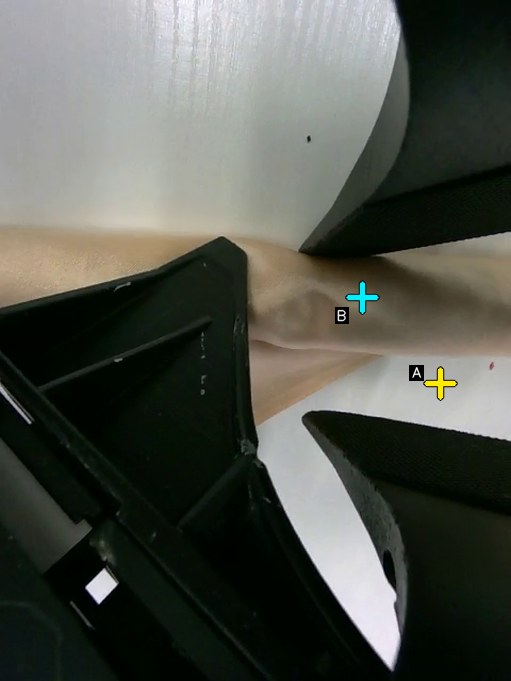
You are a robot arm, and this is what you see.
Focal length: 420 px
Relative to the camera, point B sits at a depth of 13.7 cm.
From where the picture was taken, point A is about 18.3 cm away.
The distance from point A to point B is 7.3 cm.
